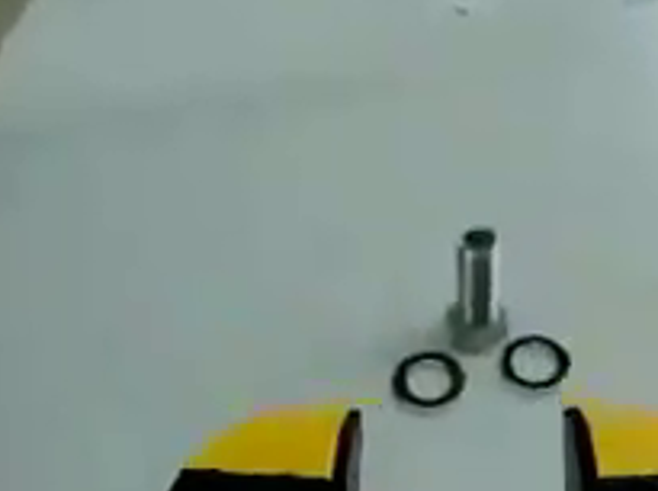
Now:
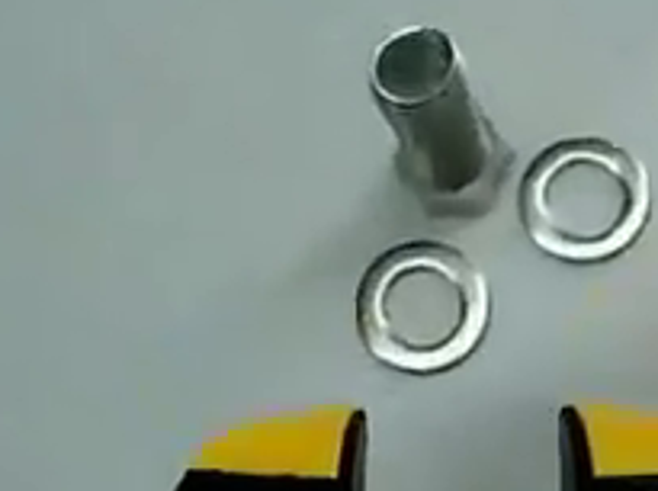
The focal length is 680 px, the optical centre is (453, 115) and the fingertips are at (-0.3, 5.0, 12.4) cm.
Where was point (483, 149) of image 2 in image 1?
[490, 310]
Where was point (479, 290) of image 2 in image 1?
[466, 385]
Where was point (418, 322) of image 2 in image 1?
[426, 391]
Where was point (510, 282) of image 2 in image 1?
[485, 387]
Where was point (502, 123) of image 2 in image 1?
[509, 318]
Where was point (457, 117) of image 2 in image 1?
[490, 276]
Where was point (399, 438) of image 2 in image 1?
[394, 456]
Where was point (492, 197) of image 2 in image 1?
[488, 347]
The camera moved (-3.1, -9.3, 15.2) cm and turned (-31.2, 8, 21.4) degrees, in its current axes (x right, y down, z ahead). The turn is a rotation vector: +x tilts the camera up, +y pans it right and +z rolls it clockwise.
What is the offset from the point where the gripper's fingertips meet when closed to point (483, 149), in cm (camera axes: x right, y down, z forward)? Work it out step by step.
In image 1: (490, 310)
Lens distortion: small
Corrected for the turn = (490, 310) rotated by (31.2, -8, -21.4) degrees = (393, -71)
Disparity in y = -71 - 149 = -220 px
Pixels from centre = -71 - 115 = -186 px
Depth = (focal length * move down - pixels from centre * move ahead) / disparity = (680 * (-9.3) - (-186) * 15.2) / (-220) = (-6324 - (-2827.2)) / (-220) = -3496.8 / (-220) = 15.9 cm
Right of the camera = (x - centre x) * depth / focal length = (483 - 453) * 15.9 / 680 = 0.7 cm
Down from the camera = (y - centre y) * depth / focal length = (149 - 115) * 15.9 / 680 = 0.8 cm
Offset = (right, down, depth) - fingertips = (0.7, 0.8, 15.9) - (-0.3, 5.0, 12.4) = (1.0, -4.2, 3.5) cm
If I closed now, would that point be between the fingertips? no
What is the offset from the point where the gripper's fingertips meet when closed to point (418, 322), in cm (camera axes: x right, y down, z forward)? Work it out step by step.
In image 1: (426, 391)
Lens distortion: significant, but it mostly cancels in the depth
Corrected for the turn = (426, 391) rotated by (31.2, -8, -21.4) degrees = (364, 23)
Disparity in y = 23 - 322 = -299 px
Pixels from centre = 23 - 115 = -92 px
Depth = (focal length * move down - pixels from centre * move ahead) / disparity = (680 * (-9.3) - (-92) * 15.2) / (-299) = (-6324 - (-1398.4)) / (-299) = -4925.6 / (-299) = 16.5 cm
Right of the camera: about -0.9 cm
Down from the camera: about 5.2 cm
Offset = (right, down, depth) - fingertips = (-0.9, 5.2, 16.5) - (-0.3, 5.0, 12.4) = (-0.6, 0.2, 4.1) cm
If I closed now, would that point be between the fingertips? no
